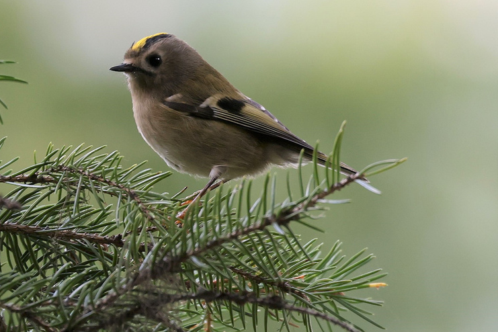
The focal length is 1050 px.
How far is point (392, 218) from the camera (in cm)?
39.6
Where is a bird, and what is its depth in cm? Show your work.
Location: (205, 117)
Edges: (120, 63), (373, 189)
Span in pixels = sqrt((373 - 120)^2 + (189 - 63)^2) = 283 px
Actual span ≈ 8.8 cm
Depth = focal length * actual span / span in pixels = 1050 * 8.8 / 283 = 32.7 cm
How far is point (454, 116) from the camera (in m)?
0.422
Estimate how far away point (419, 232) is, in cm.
40.4
